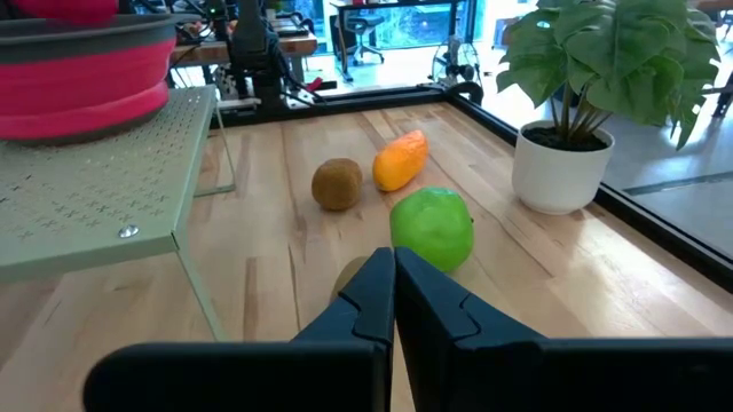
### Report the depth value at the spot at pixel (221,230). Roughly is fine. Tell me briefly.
The spot at pixel (221,230) appears at a camera distance of 42 cm.

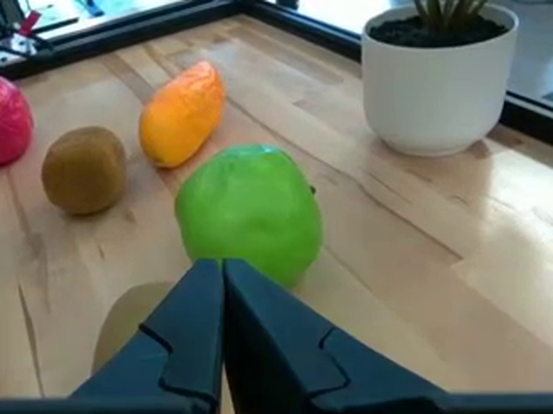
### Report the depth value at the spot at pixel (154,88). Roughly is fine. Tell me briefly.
The spot at pixel (154,88) appears at a camera distance of 56 cm.

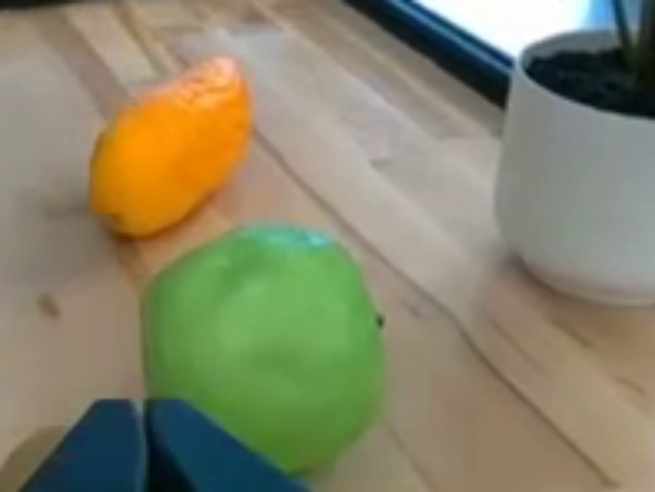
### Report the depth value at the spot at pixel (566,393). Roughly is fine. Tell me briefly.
The spot at pixel (566,393) appears at a camera distance of 41 cm.

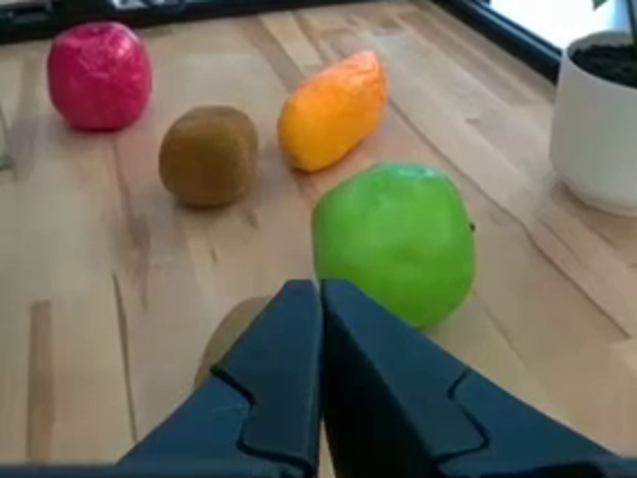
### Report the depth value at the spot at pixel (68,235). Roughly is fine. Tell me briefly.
The spot at pixel (68,235) appears at a camera distance of 42 cm.

